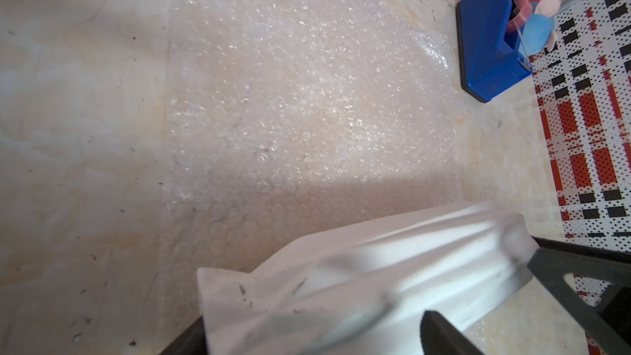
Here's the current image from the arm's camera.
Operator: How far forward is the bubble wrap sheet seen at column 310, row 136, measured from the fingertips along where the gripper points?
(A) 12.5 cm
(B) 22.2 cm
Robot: (A) 12.5 cm
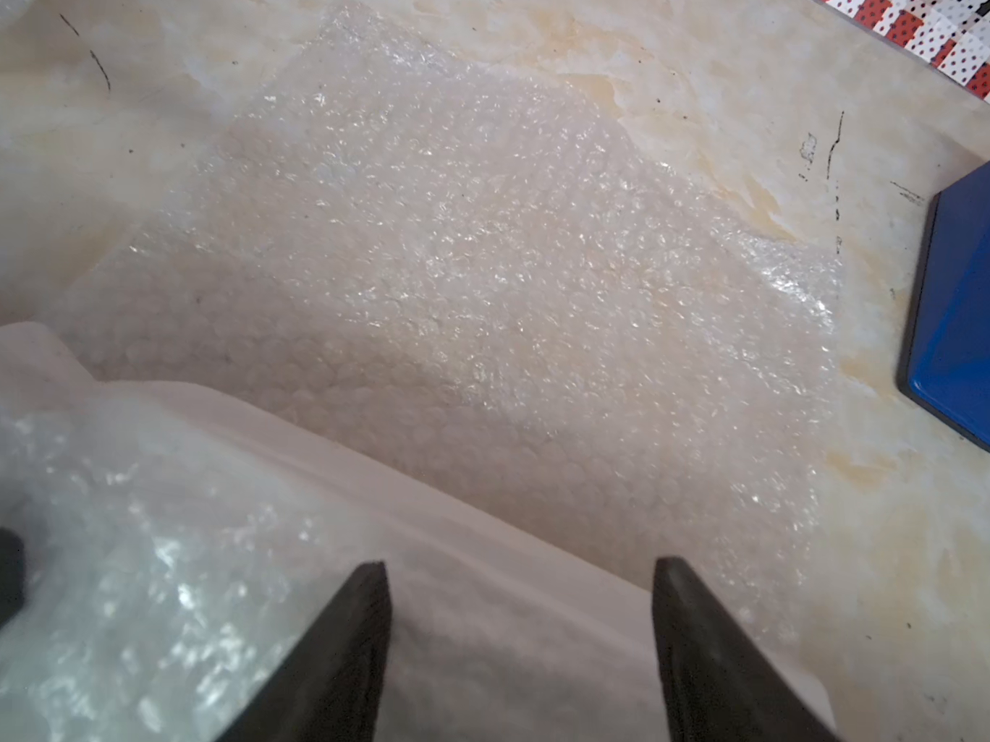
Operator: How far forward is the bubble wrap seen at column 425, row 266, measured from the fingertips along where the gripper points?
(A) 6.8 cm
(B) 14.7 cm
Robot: (B) 14.7 cm
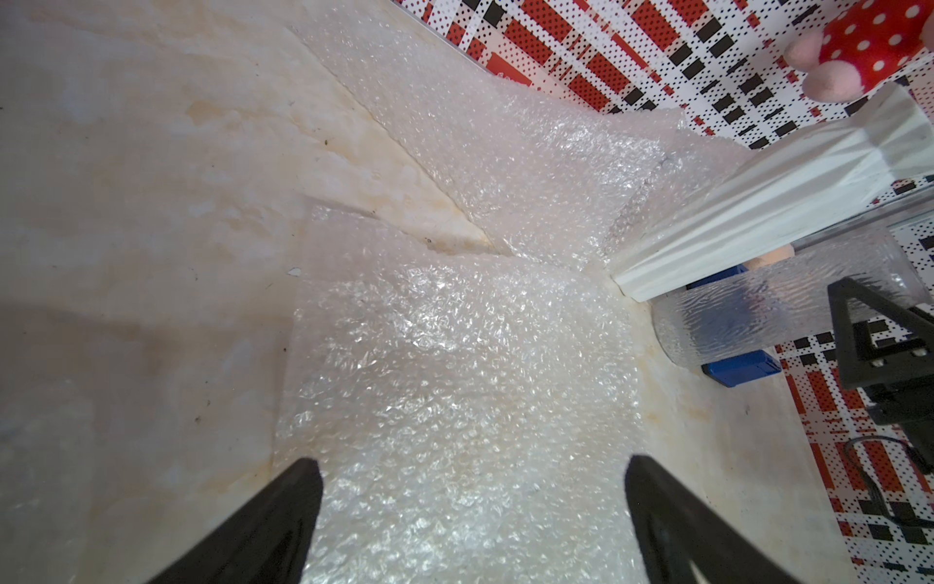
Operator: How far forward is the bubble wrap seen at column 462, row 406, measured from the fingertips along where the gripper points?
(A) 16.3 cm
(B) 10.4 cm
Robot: (B) 10.4 cm
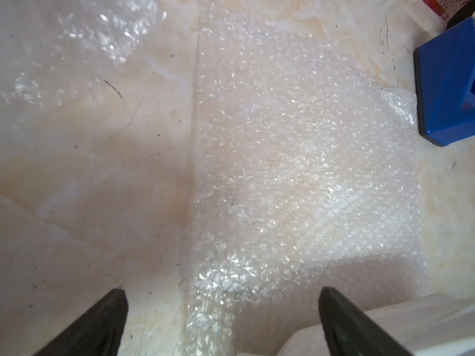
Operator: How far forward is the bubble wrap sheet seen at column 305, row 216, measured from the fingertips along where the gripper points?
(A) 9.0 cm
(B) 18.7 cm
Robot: (A) 9.0 cm
